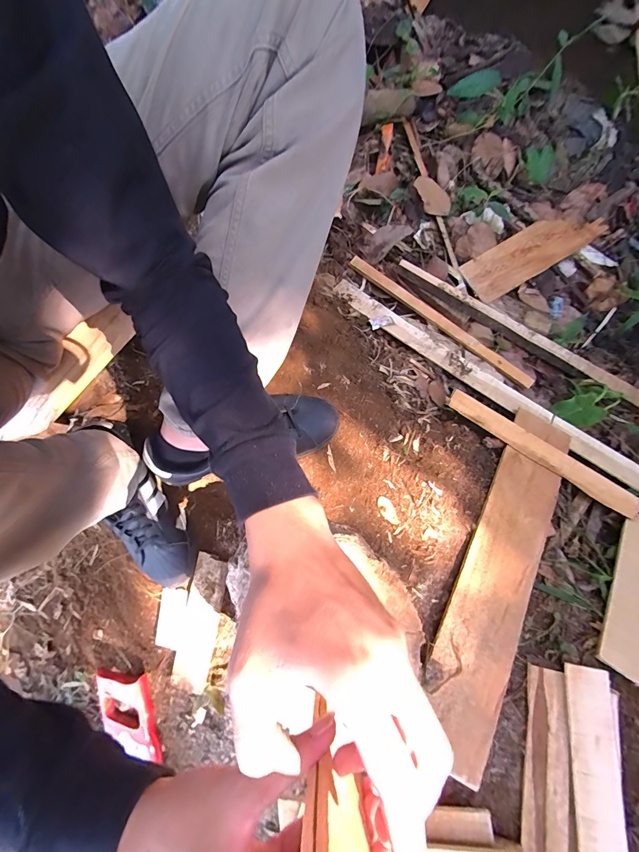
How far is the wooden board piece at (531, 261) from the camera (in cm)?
79.9
